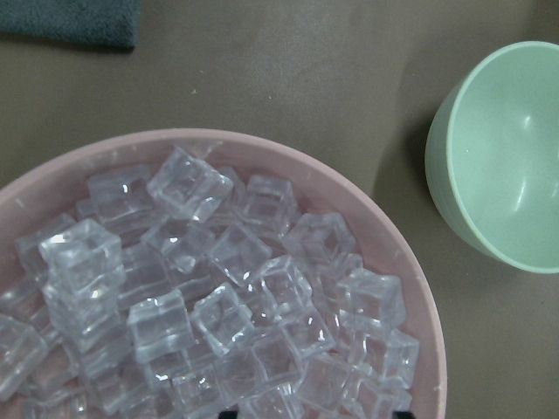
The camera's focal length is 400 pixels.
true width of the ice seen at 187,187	3 cm
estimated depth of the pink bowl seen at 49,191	15 cm
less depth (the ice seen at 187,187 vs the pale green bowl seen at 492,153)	the ice
